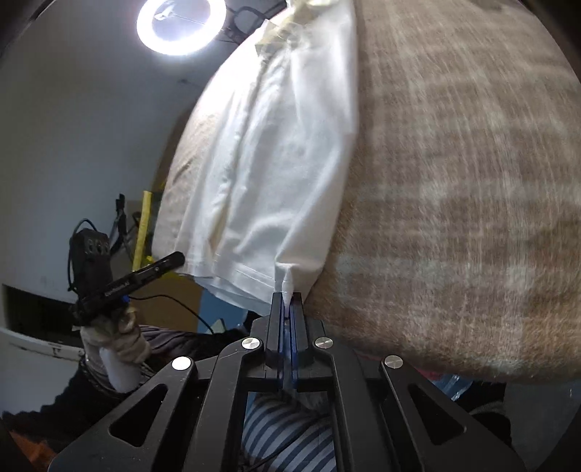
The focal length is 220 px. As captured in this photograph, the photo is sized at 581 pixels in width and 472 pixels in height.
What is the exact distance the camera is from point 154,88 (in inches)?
68.62

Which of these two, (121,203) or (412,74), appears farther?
(121,203)

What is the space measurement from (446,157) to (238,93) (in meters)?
0.317

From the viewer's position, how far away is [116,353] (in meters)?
0.216

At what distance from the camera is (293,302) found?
0.112 m

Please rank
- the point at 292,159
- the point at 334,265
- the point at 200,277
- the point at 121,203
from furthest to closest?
the point at 121,203 → the point at 200,277 → the point at 292,159 → the point at 334,265

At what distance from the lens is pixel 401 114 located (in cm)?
10.3

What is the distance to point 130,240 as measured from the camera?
6.405 ft

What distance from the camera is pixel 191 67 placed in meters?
1.492

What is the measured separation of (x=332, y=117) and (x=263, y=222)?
9.3 centimetres

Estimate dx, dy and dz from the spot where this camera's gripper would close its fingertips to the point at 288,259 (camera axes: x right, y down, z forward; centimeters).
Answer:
(0.0, -2.6, 0.3)

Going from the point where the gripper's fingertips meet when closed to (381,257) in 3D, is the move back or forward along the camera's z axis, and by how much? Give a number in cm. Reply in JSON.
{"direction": "back", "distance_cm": 2.5}

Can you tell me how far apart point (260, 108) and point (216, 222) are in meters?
0.136

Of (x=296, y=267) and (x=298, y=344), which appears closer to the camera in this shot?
(x=298, y=344)

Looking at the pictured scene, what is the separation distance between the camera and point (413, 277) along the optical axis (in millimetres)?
88

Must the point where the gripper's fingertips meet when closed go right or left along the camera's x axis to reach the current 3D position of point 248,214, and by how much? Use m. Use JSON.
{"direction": "left", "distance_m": 0.033}

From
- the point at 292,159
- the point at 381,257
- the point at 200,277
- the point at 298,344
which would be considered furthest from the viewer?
the point at 200,277

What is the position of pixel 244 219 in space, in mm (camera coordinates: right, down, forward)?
(-36, -19, 188)

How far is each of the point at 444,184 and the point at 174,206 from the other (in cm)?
43.5

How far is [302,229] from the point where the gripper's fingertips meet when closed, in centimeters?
4.4

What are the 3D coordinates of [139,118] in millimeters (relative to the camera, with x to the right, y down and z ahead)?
(-1620, -1354, 1800)

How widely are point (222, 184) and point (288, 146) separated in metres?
0.102

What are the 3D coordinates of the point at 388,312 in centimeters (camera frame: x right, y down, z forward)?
(4.8, 3.3, 9.5)

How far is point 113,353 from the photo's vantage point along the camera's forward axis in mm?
213

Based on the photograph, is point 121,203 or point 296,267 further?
point 121,203

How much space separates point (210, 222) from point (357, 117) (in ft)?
0.582

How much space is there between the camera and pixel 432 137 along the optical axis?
89mm
